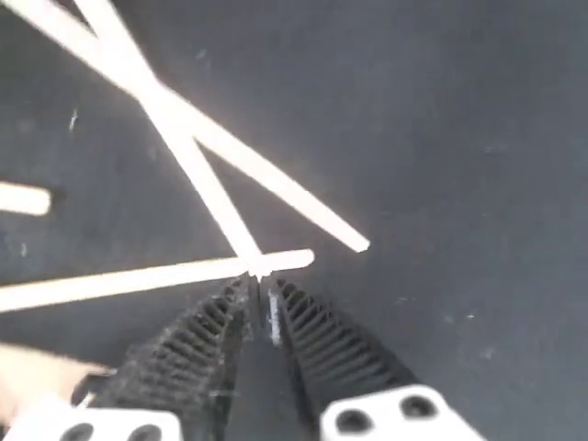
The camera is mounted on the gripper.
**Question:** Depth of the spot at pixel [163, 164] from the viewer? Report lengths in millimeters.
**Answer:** 133mm

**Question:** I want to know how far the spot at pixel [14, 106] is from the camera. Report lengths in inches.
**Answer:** 4.7in

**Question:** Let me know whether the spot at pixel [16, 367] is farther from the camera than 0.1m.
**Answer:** yes

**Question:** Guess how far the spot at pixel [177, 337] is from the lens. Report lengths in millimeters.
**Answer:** 97mm

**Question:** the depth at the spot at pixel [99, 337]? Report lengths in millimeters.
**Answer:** 147mm

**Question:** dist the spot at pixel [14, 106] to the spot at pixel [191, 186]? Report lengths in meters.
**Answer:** 0.054m

